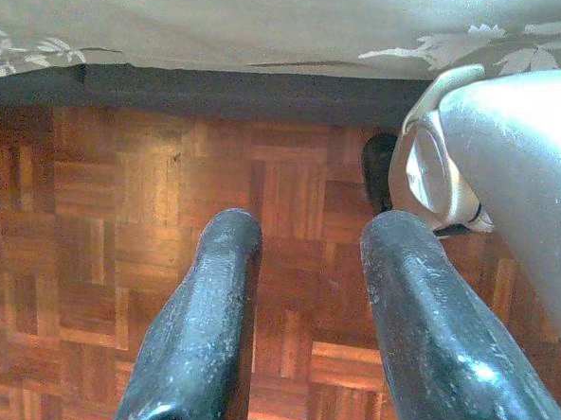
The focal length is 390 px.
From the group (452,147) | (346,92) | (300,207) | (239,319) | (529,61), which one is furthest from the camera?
(300,207)

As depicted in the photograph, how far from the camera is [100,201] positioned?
70.8 cm

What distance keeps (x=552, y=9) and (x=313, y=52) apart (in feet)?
0.471

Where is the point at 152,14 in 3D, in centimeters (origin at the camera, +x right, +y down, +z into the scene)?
(-8.1, -12.3, 23.8)

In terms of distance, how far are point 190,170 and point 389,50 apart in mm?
473

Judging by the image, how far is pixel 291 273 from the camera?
665mm

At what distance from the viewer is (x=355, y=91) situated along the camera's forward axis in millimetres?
328

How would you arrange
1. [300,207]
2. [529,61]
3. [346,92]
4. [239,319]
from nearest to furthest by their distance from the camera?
[239,319]
[529,61]
[346,92]
[300,207]

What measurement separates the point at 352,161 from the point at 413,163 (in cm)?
37.1

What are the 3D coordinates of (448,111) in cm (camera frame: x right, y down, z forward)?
(9.2, -5.4, 20.4)

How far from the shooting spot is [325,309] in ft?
2.176

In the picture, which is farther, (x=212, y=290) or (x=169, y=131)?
(x=169, y=131)

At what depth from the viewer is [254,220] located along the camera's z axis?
97 mm

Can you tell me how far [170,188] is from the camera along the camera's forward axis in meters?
0.682

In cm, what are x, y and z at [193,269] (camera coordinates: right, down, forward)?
(-1.6, 1.1, 7.2)

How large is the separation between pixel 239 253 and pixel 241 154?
586mm

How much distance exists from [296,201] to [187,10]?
17.22 inches

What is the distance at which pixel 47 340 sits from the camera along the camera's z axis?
77.5 centimetres

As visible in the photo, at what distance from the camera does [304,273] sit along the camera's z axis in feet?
2.169

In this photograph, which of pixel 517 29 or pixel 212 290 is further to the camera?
pixel 517 29

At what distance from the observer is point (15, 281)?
30.32 inches

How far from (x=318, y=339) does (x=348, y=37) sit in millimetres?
547
